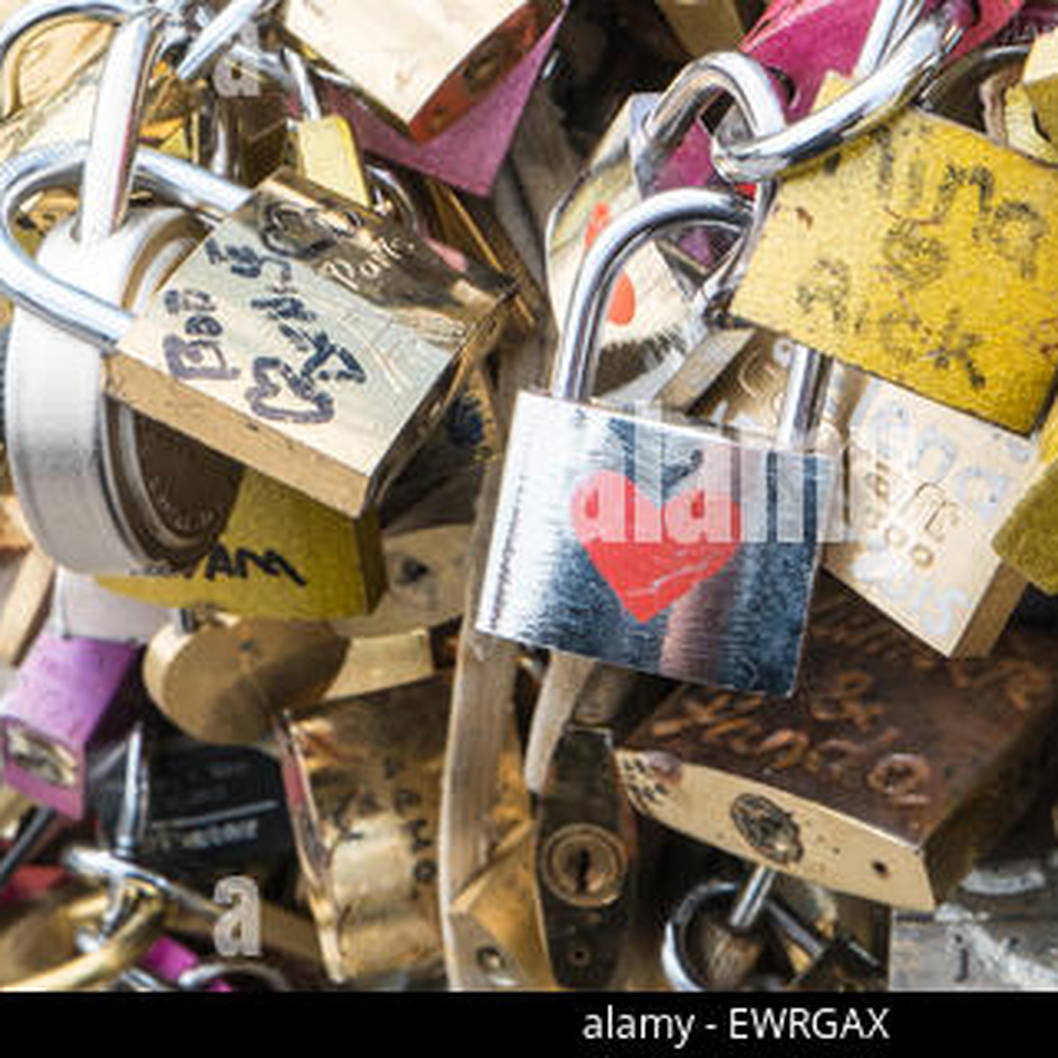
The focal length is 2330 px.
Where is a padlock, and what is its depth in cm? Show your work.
Position in the image: (656, 510)
Opposite edges: (616, 226), (682, 676)
Size in pixels = √((682 - 616)² + (676 - 226)²) = 455 px
True size ≈ 6.3 cm
Distance from the camera = focal length · true size / size in pixels = 2330 · 6.3 / 455 = 32.3 cm
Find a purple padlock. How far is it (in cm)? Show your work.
Position in the image: (464, 137)
Opposite edges: (365, 150), (524, 110)
Size in pixels = √((524 - 365)² + (150 - 110)²) = 164 px
True size ≈ 2.6 cm
Distance from the camera = focal length · true size / size in pixels = 2330 · 2.6 / 164 = 36.9 cm
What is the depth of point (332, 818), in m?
0.430
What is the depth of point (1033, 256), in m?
0.303
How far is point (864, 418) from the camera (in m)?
0.341
